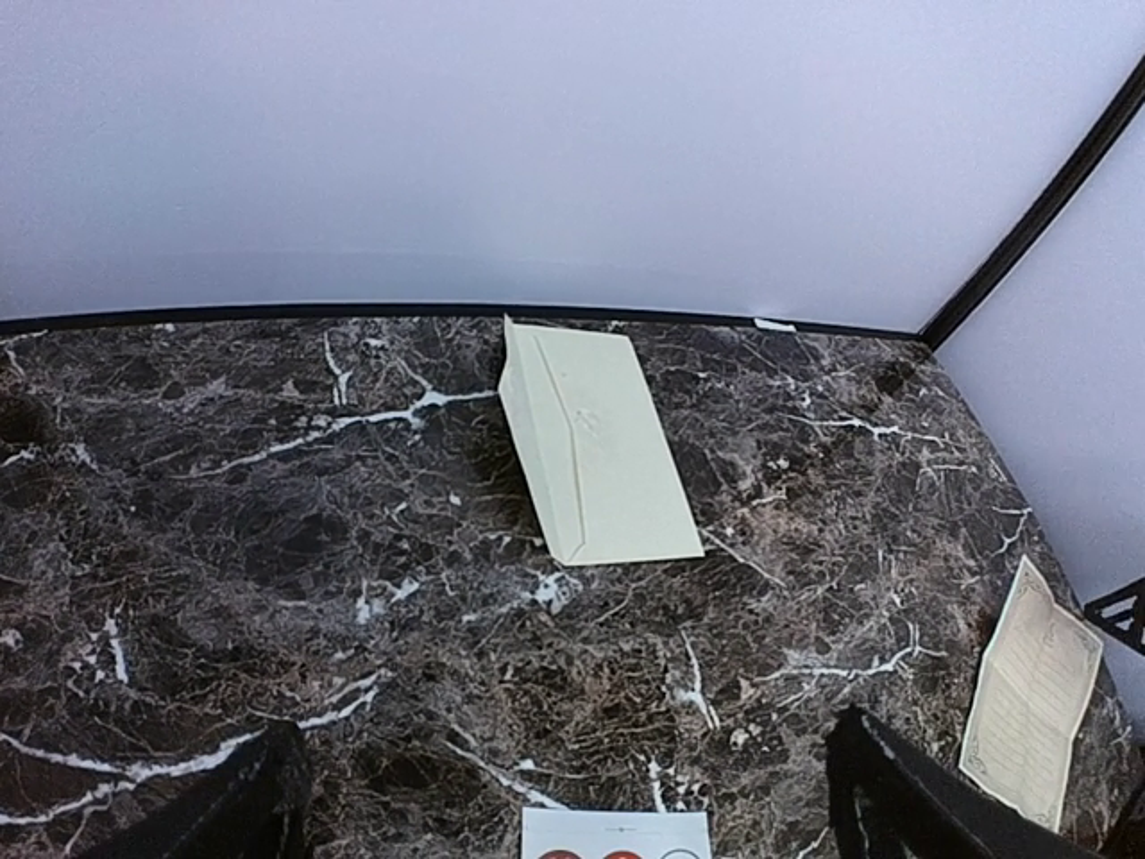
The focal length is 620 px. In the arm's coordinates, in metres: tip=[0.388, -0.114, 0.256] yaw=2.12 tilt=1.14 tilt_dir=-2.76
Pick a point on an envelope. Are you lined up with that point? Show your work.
Envelope: at (610, 501)
Spot straight below the gripper: (408, 822)
Gap right in the image: about 0.120 m
Gap up in the image: about 0.223 m
Image right, in the arm's axes = (cos(yaw), sin(yaw)) = (cos(2.12), sin(2.12)) = (-0.522, 0.853)
Image up, in the arm's axes = (-sin(yaw), cos(yaw)) = (-0.853, -0.522)
Move = gap right * image right + gap up * image up = 0.120 * (-0.522, 0.853) + 0.223 * (-0.853, -0.522) = (-0.253, -0.014) m
Target = tip + move = (0.388, -0.114) + (-0.253, -0.014) = (0.135, -0.128) m
Distance to move = sqrt((-0.253)^2 + (-0.014)^2) = 0.253 m
Lined up (within 0.02 m)? 0.253 >= 0.02, so no
